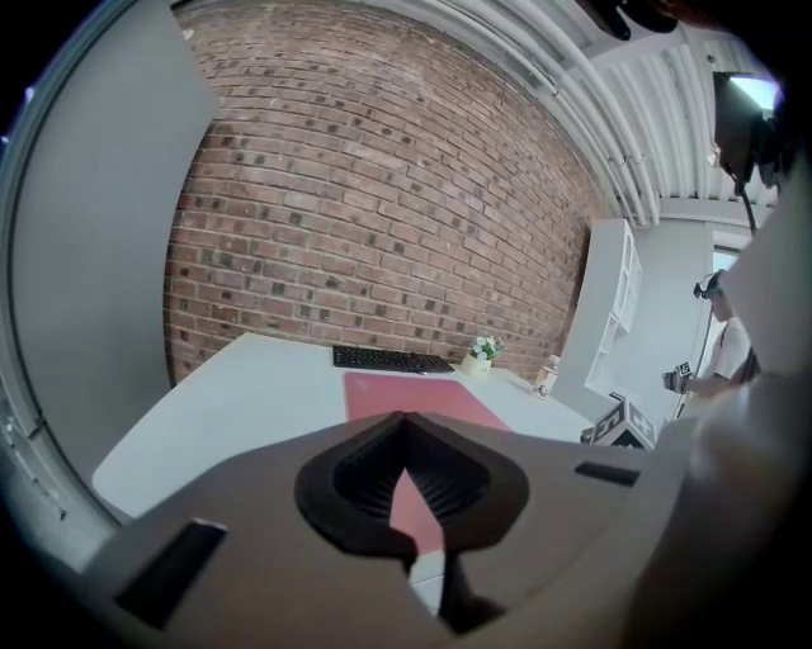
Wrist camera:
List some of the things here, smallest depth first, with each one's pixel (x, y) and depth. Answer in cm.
1. pink desk mat: [366, 394], 44.2 cm
2. black keyboard: [344, 356], 57.6 cm
3. white bottle: [546, 379], 63.8 cm
4. potted plant: [477, 363], 74.1 cm

